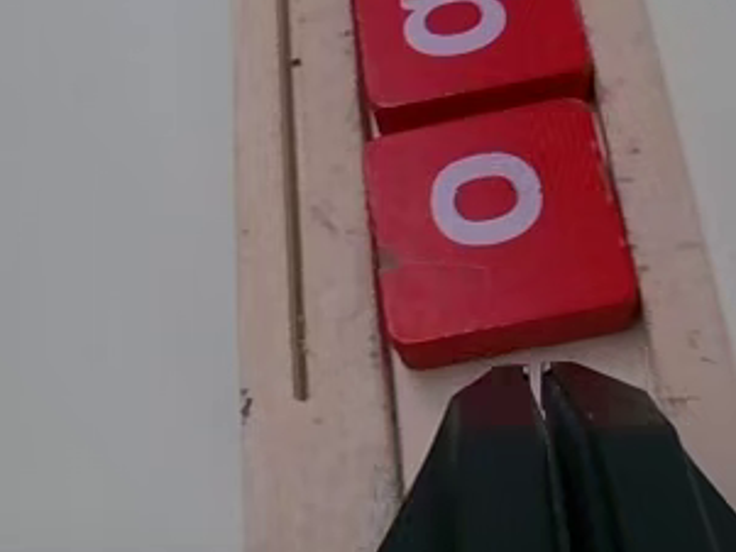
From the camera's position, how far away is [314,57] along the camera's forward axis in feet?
0.505

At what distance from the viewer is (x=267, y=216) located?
14.4 cm

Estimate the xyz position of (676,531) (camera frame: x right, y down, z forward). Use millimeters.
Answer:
(21, 18, 65)

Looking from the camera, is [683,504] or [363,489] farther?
[363,489]

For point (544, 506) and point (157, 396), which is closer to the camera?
point (544, 506)

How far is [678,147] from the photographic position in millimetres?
133

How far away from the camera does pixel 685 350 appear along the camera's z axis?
12.1cm

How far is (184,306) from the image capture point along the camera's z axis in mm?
146

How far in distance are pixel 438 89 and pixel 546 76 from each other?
15mm

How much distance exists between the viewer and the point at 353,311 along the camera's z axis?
13.3 cm

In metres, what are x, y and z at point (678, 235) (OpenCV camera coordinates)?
(0.042, -0.005, 0.128)

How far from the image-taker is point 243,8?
0.162 meters

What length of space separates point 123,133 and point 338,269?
0.051 meters

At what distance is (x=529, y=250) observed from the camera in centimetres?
12.3

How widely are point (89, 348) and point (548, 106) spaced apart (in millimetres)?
77

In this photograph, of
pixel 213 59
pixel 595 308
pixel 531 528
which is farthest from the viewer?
pixel 213 59

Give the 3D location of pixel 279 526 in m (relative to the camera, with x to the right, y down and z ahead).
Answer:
(-0.011, 0.033, 0.126)

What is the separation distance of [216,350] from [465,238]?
41 millimetres

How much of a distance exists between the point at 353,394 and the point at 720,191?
2.28 inches

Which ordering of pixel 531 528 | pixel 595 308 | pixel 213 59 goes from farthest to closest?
pixel 213 59, pixel 595 308, pixel 531 528

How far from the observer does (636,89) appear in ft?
0.455
